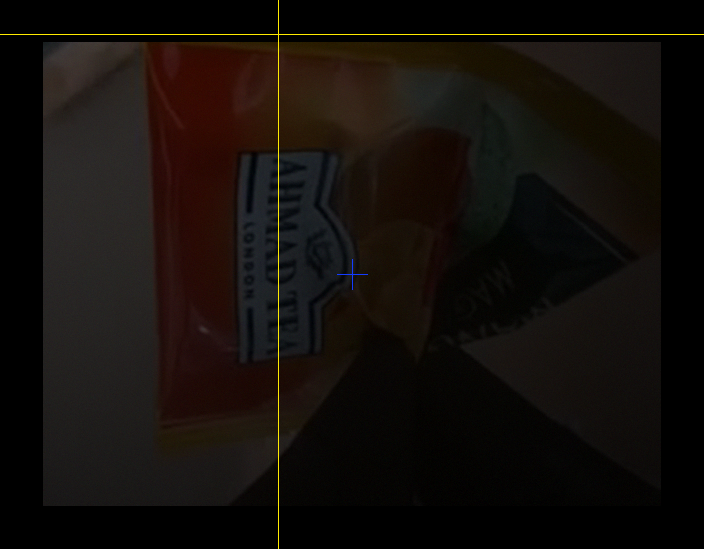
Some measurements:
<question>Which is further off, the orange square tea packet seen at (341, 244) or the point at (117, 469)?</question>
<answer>The point at (117, 469).</answer>
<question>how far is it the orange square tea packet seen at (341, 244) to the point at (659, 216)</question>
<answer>Roughly 3.8 centimetres.</answer>
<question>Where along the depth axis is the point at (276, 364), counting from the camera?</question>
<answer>Roughly 10.4 centimetres.</answer>
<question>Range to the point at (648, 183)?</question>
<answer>Roughly 8.7 centimetres.</answer>
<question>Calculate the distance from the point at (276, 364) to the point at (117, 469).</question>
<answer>Roughly 11.5 centimetres.</answer>
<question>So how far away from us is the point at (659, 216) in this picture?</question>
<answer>Roughly 8.8 centimetres.</answer>
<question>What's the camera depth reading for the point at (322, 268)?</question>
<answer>Roughly 9.7 centimetres.</answer>
